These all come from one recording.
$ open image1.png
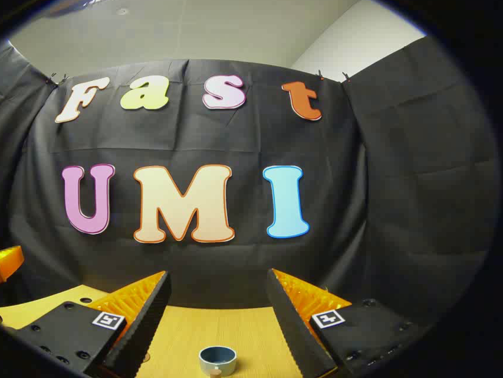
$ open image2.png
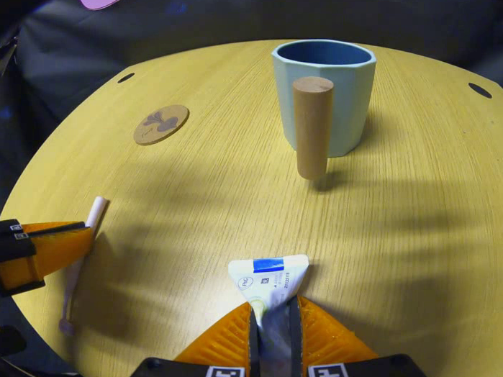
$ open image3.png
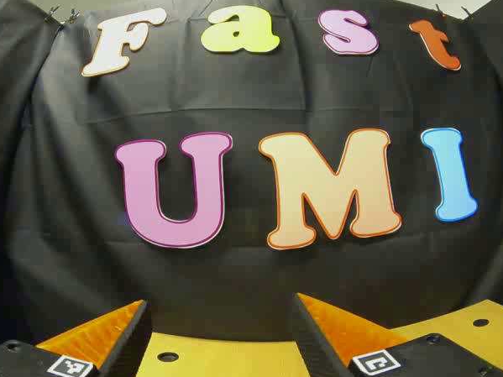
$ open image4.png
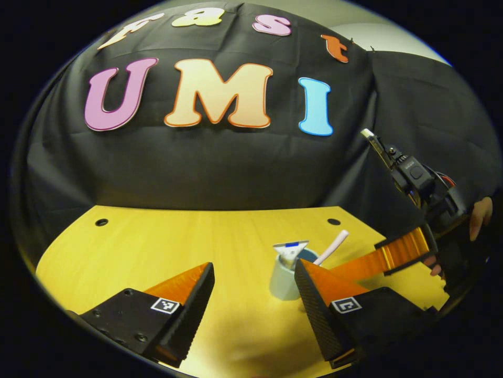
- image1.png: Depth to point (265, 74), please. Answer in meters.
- 0.903 m.
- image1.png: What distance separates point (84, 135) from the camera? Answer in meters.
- 0.504 m.
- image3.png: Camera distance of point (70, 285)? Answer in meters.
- 0.576 m.
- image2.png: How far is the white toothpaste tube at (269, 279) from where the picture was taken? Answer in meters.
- 0.131 m.
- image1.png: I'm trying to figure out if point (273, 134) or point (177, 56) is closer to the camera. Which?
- Point (273, 134).
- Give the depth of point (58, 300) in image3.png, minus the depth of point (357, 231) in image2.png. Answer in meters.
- 0.410 m.
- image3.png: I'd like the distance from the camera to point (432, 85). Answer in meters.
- 0.656 m.
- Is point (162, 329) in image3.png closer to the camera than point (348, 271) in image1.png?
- Yes.
